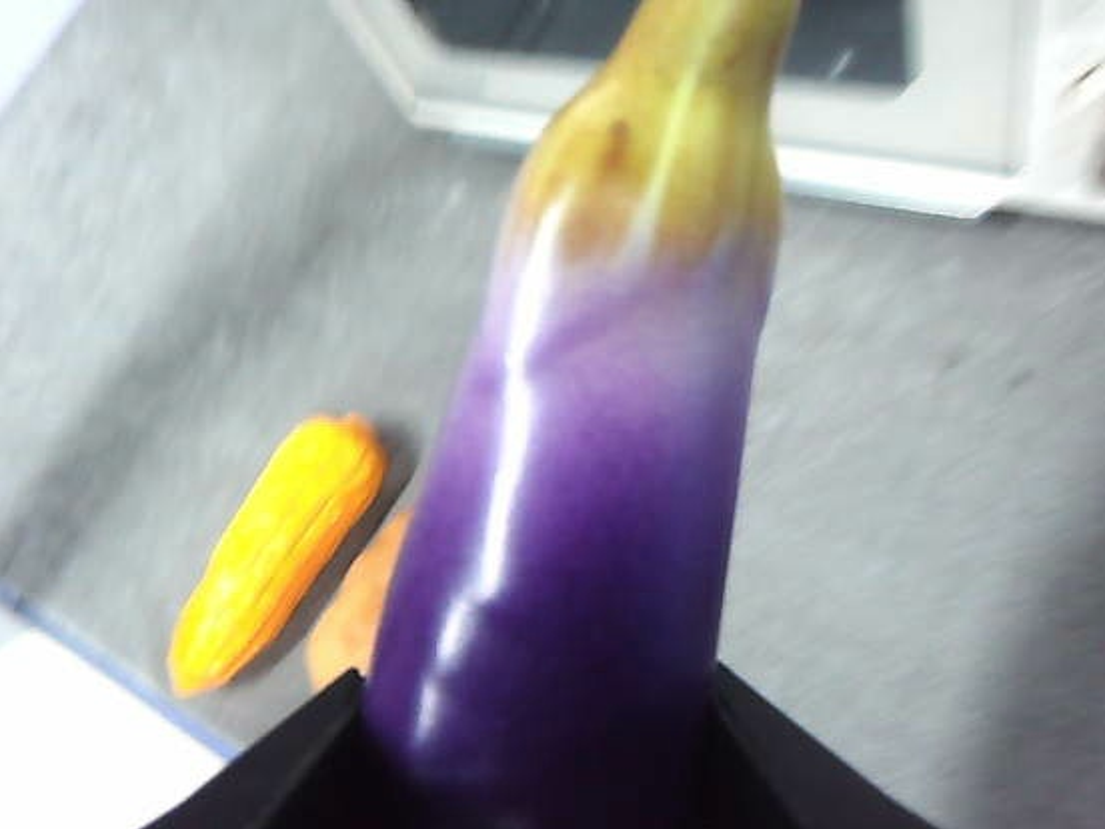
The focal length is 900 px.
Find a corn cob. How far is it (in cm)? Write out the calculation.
Pixel: (281, 543)
Endpoints: (172, 688), (363, 421)
Size in pixels = sqrt((363 - 172)^2 + (688 - 421)^2) = 328 px
Real size: about 14.3 cm
Depth = focal length * real size / size in pixels = 900 * 14.3 / 328 = 39.2 cm
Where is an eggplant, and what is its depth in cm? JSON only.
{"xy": [571, 563], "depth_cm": 9.3}
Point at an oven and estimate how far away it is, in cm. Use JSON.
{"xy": [951, 121], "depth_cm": 30.8}
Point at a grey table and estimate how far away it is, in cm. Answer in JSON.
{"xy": [911, 503], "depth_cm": 32.7}
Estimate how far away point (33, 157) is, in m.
0.68
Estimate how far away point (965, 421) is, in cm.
33.2
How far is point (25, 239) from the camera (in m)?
0.64
